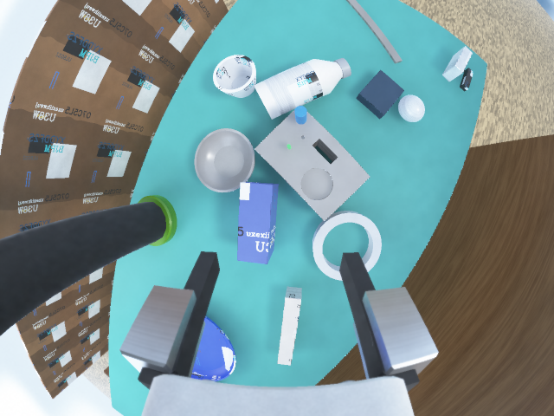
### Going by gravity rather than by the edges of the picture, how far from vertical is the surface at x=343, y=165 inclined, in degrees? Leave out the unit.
90

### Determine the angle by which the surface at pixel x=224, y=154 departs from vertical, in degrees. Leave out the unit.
90

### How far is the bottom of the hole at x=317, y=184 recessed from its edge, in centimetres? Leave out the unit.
0.5

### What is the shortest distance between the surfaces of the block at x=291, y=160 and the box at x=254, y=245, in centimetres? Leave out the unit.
1.4

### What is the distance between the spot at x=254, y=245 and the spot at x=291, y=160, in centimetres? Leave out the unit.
11.5

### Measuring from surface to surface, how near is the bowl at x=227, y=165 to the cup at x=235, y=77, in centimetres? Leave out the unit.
5.1

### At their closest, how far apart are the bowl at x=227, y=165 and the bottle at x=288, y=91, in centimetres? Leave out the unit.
4.3

